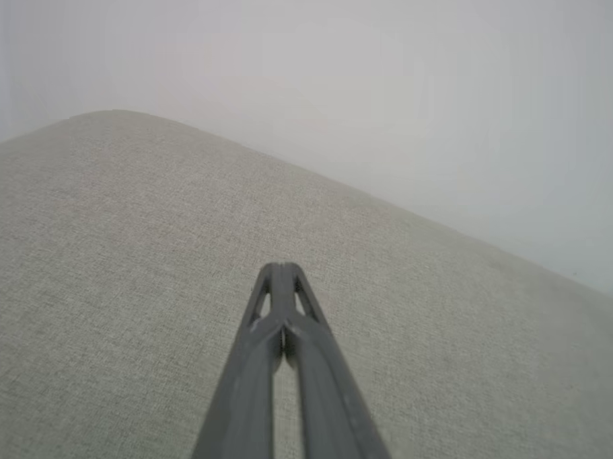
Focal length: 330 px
From where the camera sits, does point 202,113 lie nearer than point 153,256?
Nope.
Of point 92,418 and point 282,138, which lies nearer to the camera? Tell me briefly.
Of point 92,418 and point 282,138, the shallower in depth is point 92,418.
How far does the camera sit from point 459,305? Tell me briefly.
From the lens, point 459,305 is about 12.1 inches away.
Need to know the nearer one: point 130,241 or point 449,279. Tell me briefly.
Between point 449,279 and point 130,241, the nearer to the camera turns out to be point 130,241.
